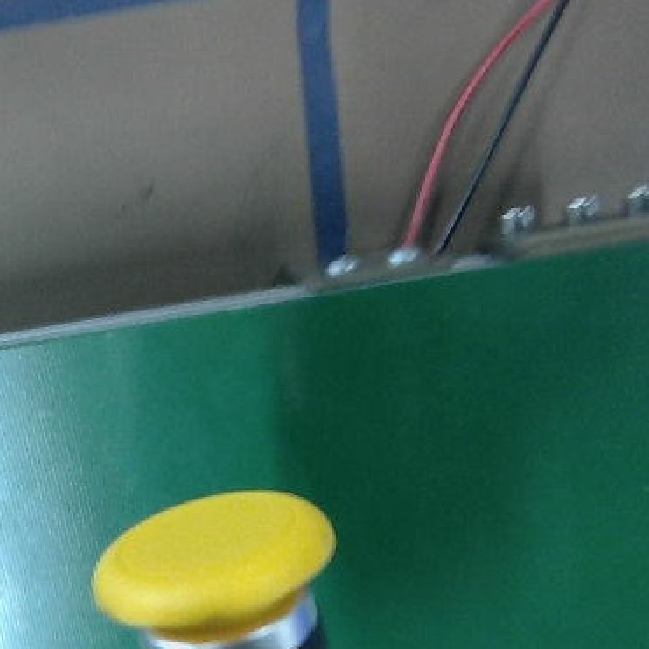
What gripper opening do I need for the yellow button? approx. 45 millimetres
